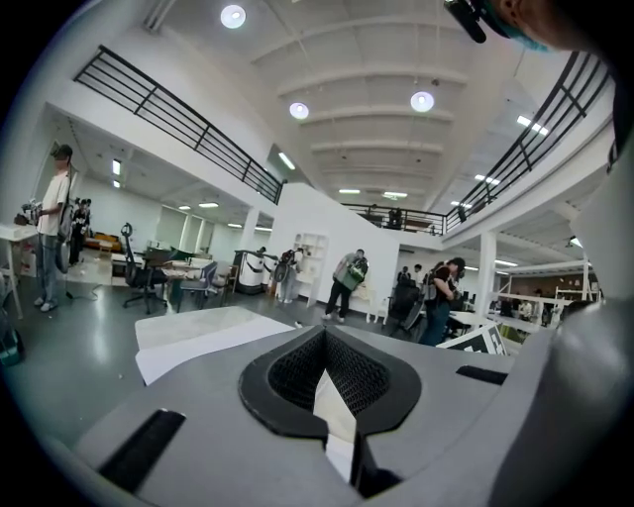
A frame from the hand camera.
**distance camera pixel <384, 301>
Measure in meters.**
The distance from the camera to pixel <384, 301> is 3.269 m.

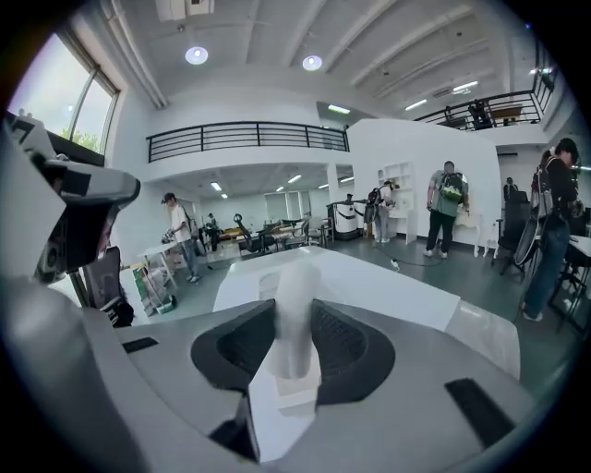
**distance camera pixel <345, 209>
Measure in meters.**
The distance from the camera to pixel <345, 209> is 3.561 m.

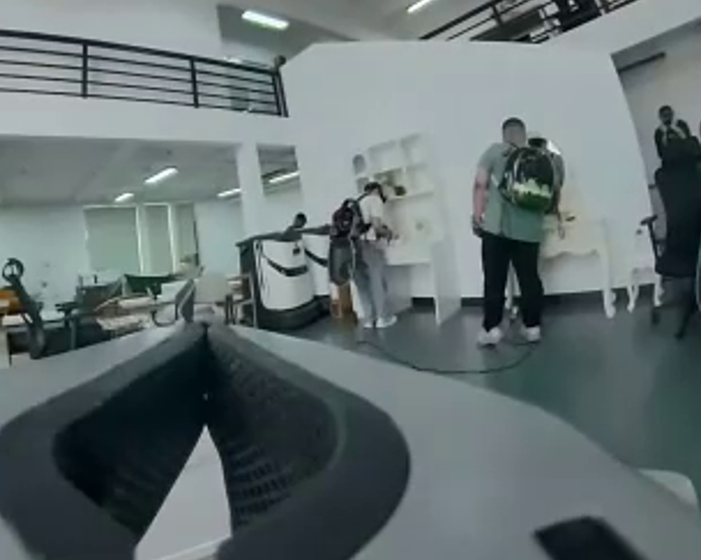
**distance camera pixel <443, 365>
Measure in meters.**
The distance from the camera to pixel <443, 365> is 2.795 m.

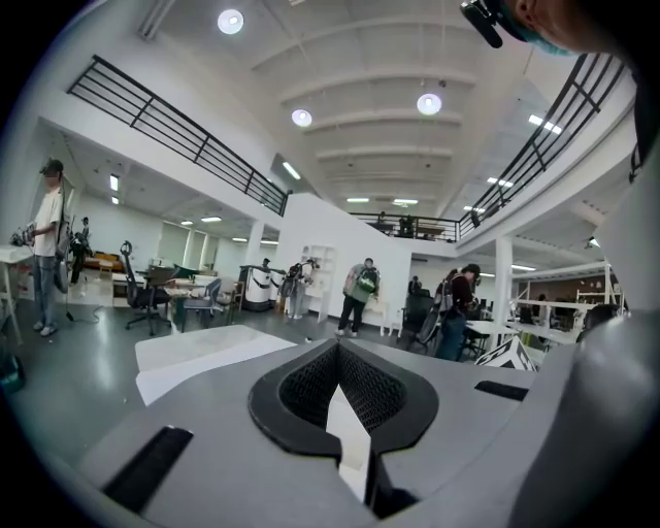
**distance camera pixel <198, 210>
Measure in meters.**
The distance from the camera to pixel <198, 210> is 3.897 m.

